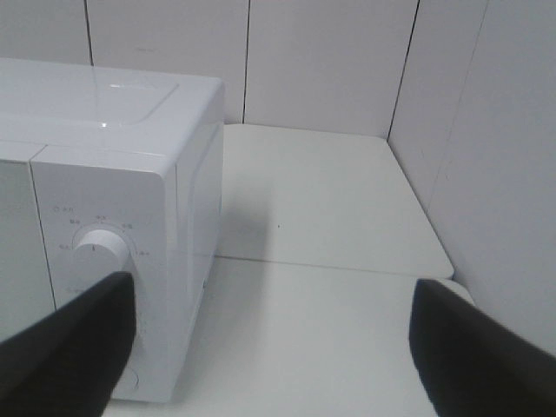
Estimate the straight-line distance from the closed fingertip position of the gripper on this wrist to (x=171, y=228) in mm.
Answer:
235

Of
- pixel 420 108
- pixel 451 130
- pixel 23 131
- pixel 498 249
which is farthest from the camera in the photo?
pixel 420 108

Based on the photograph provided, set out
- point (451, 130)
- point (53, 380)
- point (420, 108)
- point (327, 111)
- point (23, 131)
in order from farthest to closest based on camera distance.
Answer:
point (327, 111) → point (420, 108) → point (451, 130) → point (23, 131) → point (53, 380)

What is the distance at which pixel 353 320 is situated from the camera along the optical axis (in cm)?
53.8

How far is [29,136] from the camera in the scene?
335 mm

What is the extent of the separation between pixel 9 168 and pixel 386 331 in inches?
16.83

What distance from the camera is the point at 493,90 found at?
604mm

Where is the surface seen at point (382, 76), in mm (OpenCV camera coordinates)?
(247, -275, 1029)

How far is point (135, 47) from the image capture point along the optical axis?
3.304ft

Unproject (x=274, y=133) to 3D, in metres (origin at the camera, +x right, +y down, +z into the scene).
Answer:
(-0.008, -0.147, 1.078)

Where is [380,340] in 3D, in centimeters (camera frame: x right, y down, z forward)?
(12.0, 17.3, 51.2)

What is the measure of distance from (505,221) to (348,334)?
24.0cm

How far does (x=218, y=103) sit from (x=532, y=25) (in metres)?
0.389

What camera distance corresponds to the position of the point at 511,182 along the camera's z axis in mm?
540

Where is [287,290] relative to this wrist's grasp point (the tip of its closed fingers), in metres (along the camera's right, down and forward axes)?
(0.012, 0.099, 0.456)

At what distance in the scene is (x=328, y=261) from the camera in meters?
0.638

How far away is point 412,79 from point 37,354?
98.3cm

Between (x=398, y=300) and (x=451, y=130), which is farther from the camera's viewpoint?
(x=451, y=130)

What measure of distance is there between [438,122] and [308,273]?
0.383 metres

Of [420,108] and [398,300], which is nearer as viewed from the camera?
[398,300]

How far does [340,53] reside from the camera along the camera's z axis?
1.005m

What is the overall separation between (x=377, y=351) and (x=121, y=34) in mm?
871

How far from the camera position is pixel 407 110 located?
3.178 ft

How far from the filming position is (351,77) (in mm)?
1034

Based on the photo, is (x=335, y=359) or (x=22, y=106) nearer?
(x=22, y=106)

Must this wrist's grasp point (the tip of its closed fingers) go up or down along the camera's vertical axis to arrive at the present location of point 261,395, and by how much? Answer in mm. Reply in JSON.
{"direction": "down", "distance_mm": 170}

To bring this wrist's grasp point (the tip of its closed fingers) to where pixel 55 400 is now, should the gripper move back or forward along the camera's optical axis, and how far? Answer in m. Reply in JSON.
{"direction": "back", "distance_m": 0.049}
